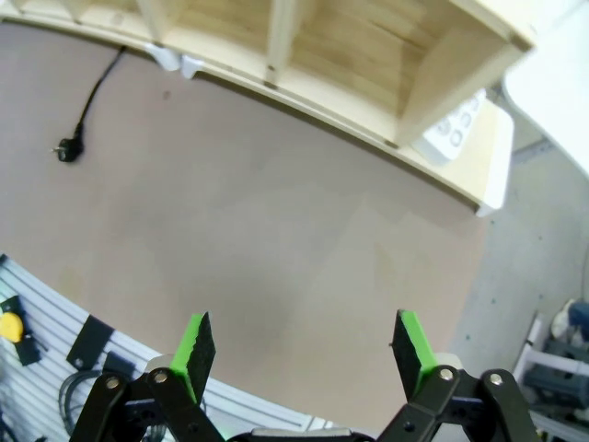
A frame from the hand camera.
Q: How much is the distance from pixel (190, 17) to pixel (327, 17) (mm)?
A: Just about 211 mm.
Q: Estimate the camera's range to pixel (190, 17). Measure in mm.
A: It's 425 mm away.
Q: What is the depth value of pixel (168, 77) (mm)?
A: 481 mm or so.
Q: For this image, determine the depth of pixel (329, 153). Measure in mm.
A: Looks like 506 mm.
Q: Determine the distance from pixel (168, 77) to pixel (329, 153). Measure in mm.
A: Roughly 291 mm in a straight line.
